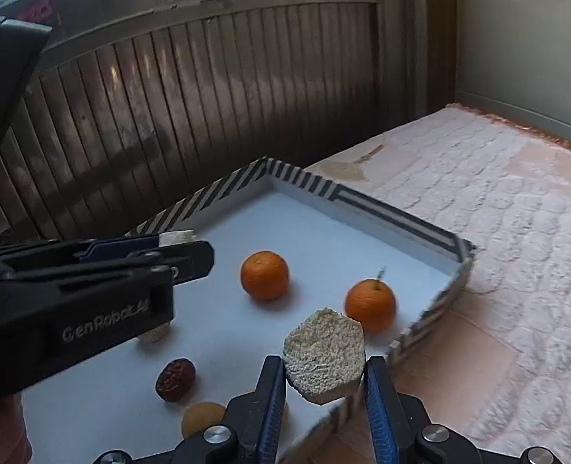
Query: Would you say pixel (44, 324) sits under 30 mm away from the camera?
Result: No
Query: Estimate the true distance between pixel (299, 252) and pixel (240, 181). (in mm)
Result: 105 mm
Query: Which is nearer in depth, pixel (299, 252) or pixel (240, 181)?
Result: Pixel (299, 252)
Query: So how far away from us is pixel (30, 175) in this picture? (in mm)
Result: 297 mm
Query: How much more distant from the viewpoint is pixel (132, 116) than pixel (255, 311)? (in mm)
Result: 123 mm
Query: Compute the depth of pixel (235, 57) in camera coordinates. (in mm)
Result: 411 mm
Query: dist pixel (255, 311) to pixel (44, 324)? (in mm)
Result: 174 mm
